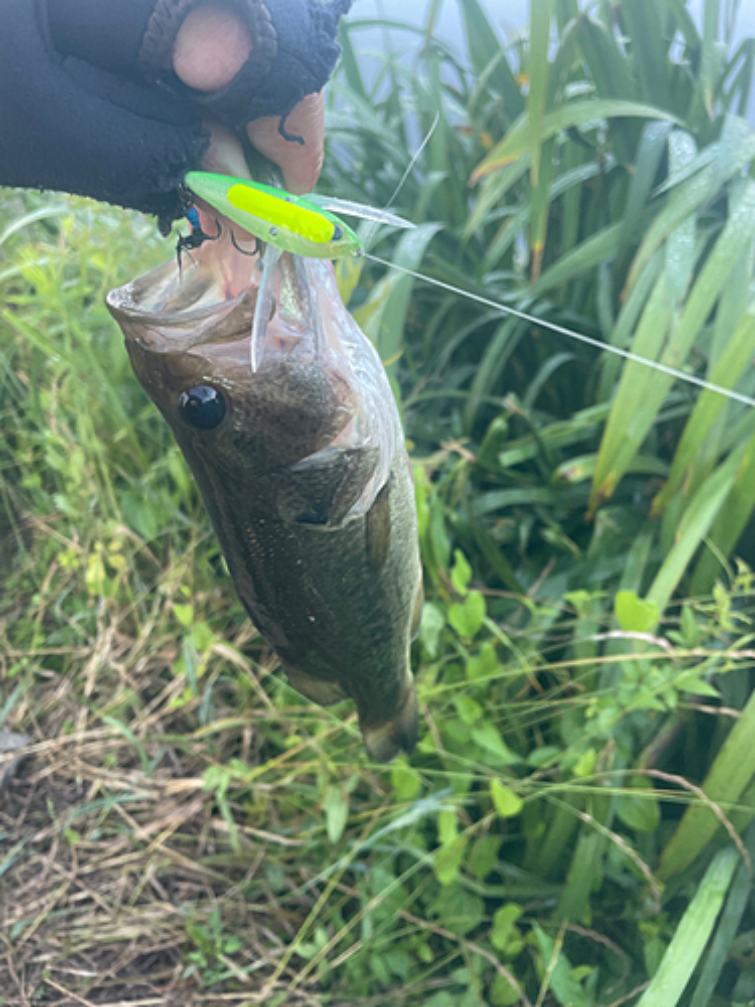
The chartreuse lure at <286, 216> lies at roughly 28.5cm from the camera.
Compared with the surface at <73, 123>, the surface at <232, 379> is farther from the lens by 6.1cm.
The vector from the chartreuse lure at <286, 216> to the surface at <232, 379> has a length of 11.1cm.
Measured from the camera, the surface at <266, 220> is 28.7cm away.
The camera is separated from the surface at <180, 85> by 31.1cm.
